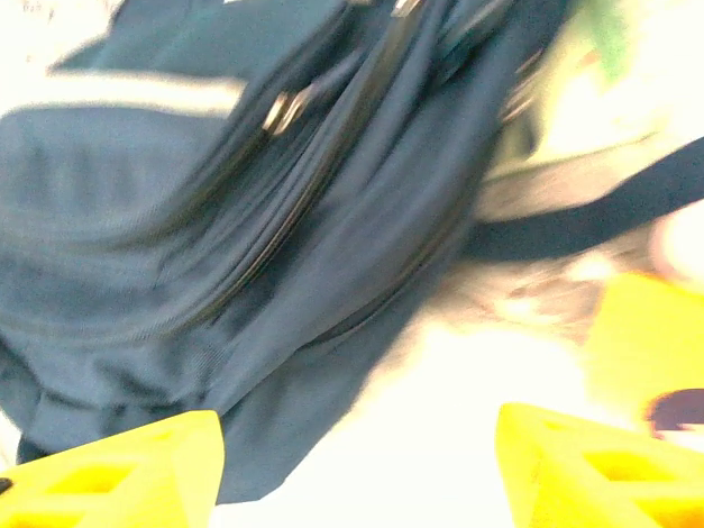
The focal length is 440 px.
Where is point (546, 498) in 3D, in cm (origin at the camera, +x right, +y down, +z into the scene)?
(3.2, 3.9, 7.2)

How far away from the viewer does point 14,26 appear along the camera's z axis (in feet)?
1.542

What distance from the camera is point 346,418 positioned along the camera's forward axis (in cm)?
24.0

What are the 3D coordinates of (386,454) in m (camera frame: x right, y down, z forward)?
(0.018, 0.096, 0.222)

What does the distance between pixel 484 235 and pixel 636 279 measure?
0.072 metres

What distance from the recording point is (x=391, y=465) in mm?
219

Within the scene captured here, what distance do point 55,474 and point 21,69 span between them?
58.3 centimetres

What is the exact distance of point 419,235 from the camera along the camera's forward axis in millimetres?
155

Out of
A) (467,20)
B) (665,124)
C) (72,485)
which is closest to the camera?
(72,485)

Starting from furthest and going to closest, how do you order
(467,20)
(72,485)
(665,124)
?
(665,124) → (467,20) → (72,485)

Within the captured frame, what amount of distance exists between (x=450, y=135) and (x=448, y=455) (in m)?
0.145

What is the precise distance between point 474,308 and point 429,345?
30 mm

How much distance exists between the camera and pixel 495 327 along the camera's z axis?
0.693ft

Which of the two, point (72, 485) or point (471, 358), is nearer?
point (72, 485)

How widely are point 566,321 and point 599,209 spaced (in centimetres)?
5.3

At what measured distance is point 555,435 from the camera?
7.5 cm

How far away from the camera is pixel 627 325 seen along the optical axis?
0.169 m

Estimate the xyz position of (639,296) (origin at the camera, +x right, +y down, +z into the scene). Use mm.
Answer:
(111, 12, 168)

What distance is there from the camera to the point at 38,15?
484mm

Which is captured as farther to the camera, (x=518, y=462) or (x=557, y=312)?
(x=557, y=312)

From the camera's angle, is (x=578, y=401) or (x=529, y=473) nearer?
(x=529, y=473)

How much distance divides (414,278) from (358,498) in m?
0.128

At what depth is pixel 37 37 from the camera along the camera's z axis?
48.7 cm
